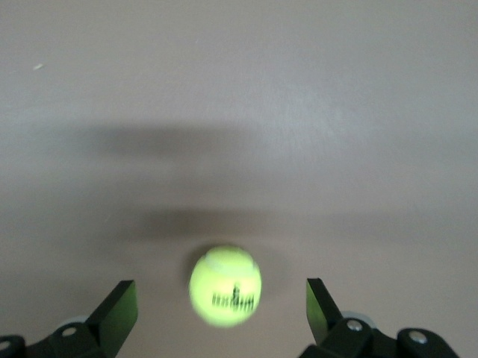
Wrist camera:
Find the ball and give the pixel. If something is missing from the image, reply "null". (225, 286)
